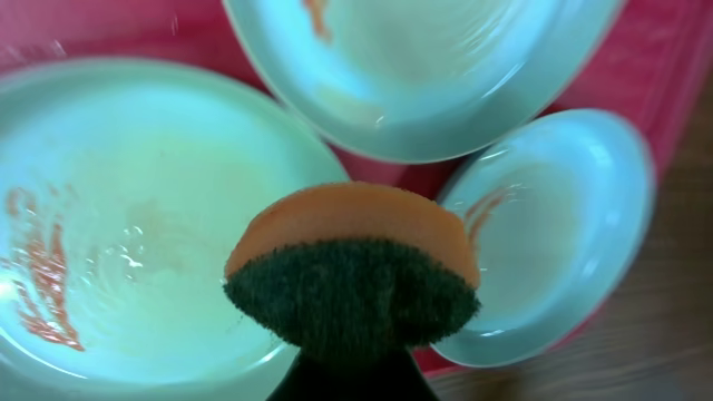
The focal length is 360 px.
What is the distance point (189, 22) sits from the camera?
5.58 inches

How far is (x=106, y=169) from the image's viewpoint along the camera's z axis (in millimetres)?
150

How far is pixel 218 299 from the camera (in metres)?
0.190

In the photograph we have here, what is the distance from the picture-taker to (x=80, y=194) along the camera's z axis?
0.493ft

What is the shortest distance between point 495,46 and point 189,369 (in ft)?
0.786

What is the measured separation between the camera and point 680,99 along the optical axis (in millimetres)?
254

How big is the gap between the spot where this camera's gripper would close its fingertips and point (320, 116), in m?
0.099

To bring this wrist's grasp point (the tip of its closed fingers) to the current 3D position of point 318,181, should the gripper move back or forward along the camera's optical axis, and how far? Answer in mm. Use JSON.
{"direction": "forward", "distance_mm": 80}

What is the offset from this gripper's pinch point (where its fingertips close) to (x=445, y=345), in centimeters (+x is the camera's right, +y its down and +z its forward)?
(6.3, 6.8, 15.8)

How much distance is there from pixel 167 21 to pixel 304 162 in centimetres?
7.7

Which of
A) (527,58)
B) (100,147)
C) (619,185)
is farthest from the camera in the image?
(619,185)

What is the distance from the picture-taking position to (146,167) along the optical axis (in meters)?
0.155

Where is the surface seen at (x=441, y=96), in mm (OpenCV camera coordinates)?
(44, -54, 187)

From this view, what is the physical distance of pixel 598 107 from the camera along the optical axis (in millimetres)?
230

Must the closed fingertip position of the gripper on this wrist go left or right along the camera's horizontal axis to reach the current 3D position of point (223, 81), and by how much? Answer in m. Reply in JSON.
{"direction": "left", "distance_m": 0.051}

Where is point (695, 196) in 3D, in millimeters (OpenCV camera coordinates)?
(291, -4, 308)

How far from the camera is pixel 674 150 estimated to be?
0.901ft

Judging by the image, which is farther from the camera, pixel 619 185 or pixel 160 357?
pixel 619 185

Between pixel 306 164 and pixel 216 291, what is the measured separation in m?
0.083

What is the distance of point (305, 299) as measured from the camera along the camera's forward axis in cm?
6.8

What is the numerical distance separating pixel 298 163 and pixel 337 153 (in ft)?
0.075

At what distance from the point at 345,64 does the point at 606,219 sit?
0.235 m

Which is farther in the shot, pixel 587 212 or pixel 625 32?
pixel 587 212

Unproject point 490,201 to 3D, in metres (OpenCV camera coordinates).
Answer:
(0.085, 0.000, 0.230)

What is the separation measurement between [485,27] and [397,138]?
0.070 metres

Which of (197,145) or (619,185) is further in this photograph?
(619,185)

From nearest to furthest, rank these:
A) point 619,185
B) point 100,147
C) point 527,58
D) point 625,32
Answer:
point 100,147, point 527,58, point 625,32, point 619,185
